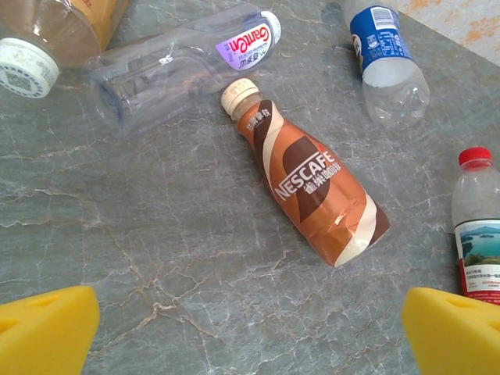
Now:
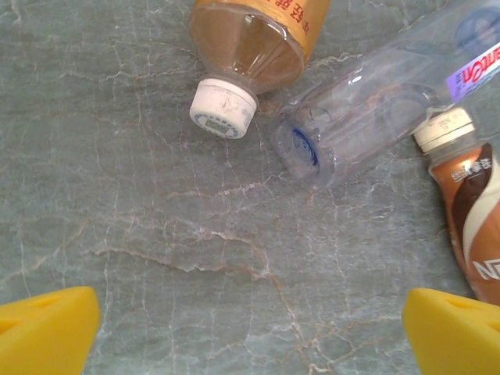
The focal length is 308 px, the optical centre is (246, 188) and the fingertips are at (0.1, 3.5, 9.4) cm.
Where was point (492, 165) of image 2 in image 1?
[272, 113]
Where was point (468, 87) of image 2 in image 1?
[240, 56]
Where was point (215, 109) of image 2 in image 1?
[7, 59]
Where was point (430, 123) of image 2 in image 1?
[224, 92]
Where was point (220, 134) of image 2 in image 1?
[29, 94]
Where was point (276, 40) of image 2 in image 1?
[63, 9]
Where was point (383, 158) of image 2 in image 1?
[202, 125]
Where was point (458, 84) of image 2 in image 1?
[229, 51]
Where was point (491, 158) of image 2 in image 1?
[271, 110]
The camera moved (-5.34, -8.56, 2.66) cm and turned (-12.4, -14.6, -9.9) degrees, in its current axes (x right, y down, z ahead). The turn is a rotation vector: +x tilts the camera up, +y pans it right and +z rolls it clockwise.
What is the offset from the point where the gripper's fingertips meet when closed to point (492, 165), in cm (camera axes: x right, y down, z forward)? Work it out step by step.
Same point in image 1: (272, 113)
Lens distortion: small
Without the rotation = (272, 113) rotated by (12.4, 14.6, 9.9) degrees = (382, 44)
Disparity in y = 44 - 165 = -121 px
Pixels from centre = 44 - 188 = -144 px
Depth = (focal length * move down - pixels from centre * move ahead) / disparity = (308 * (-8.56) - (-144) * 2.66) / (-121) = (-2636.48 - (-383.04)) / (-121) = -2253.44 / (-121) = 18.6 cm
Right of the camera ≈ 15.0 cm
Down from the camera ≈ -1.4 cm
Offset = (right, down, depth) - fingertips = (15.0, -1.4, 18.6) - (0.1, 3.5, 9.4) = (14.9, -4.9, 9.2) cm
Between the fingers? no
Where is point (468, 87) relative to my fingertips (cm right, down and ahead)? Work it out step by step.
Same point in image 1: (240, 56)
Lens distortion: small
Without the rotation = (240, 56) rotated by (12.4, 14.6, 9.9) degrees = (358, -32)
Disparity in y = -32 - 87 = -119 px
Pixels from centre = -32 - 188 = -220 px
Depth = (focal length * move down - pixels from centre * move ahead) / disparity = (308 * (-8.56) - (-220) * 2.66) / (-119) = (-2636.48 - (-585.2)) / (-119) = -2051.28 / (-119) = 17.2 cm
Right of the camera = (x - centre x) * depth / focal length = (468 - 246) * 17.2 / 308 = 12.4 cm
Down from the camera = (y - centre y) * depth / focal length = (87 - 188) * 17.2 / 308 = -5.6 cm
Offset = (right, down, depth) - fingertips = (12.4, -5.6, 17.2) - (0.1, 3.5, 9.4) = (12.3, -9.1, 7.8) cm
Between the fingers? no
